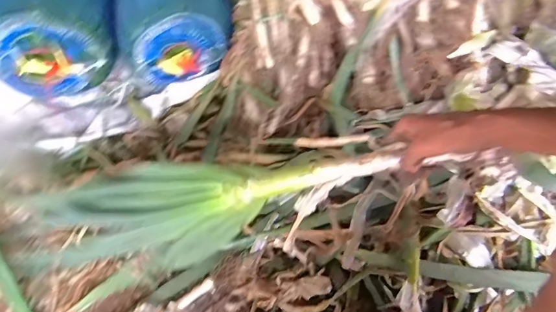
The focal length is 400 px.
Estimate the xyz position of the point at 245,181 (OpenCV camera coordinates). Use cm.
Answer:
(-4.5, 3.6, 55.6)

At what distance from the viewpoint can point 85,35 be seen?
88.1 cm

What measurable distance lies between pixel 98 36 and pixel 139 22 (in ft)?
0.328

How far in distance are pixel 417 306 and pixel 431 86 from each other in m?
0.442

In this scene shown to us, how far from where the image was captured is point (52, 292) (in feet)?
2.600

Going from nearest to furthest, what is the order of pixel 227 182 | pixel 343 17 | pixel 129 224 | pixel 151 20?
pixel 227 182 → pixel 129 224 → pixel 343 17 → pixel 151 20

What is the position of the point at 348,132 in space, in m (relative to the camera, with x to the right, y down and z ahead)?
(0.148, -0.050, 0.838)

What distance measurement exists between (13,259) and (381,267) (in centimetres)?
70.5

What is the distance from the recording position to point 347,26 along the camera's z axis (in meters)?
0.776

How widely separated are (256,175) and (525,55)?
599 mm

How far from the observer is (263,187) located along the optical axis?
538 millimetres

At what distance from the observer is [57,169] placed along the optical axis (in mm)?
873

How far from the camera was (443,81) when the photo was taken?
805mm

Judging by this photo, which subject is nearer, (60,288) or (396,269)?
(396,269)

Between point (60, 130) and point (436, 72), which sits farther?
point (60, 130)

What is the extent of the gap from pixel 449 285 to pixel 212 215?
1.378ft

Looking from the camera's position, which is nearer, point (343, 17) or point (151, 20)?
point (343, 17)

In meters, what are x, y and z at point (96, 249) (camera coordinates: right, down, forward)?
(-0.295, 0.152, 0.646)

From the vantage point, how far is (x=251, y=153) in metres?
0.872

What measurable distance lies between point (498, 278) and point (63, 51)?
967 mm

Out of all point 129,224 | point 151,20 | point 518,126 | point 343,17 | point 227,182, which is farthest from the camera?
point 151,20

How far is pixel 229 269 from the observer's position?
0.781 meters

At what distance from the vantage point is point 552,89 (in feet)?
2.436
